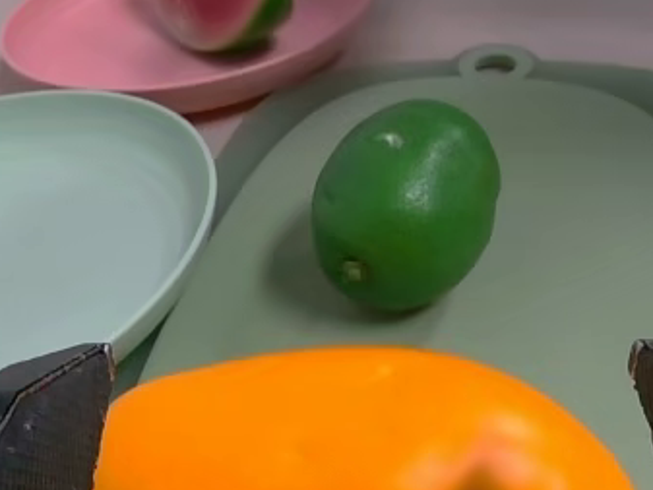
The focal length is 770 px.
[INFO] depth reading for the spot at (533, 59): 32.6 centimeters
[INFO] can see the pink plate: Yes
[INFO] the spot at (394, 171) depth estimate: 19.0 centimeters
